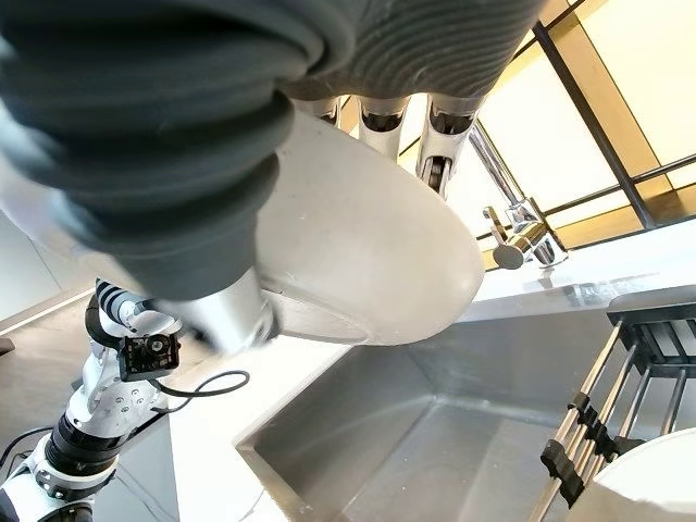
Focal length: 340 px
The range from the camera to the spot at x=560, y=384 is 48.2 cm.
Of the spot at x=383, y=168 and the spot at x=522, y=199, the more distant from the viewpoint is the spot at x=522, y=199.
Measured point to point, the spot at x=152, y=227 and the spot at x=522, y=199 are 48.5 cm apart.
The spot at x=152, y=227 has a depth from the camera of 5.5 cm.
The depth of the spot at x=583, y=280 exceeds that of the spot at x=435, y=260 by 34.6 cm.
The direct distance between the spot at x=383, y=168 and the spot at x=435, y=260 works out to 3.1 cm.
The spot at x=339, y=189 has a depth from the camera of 7.5 cm.
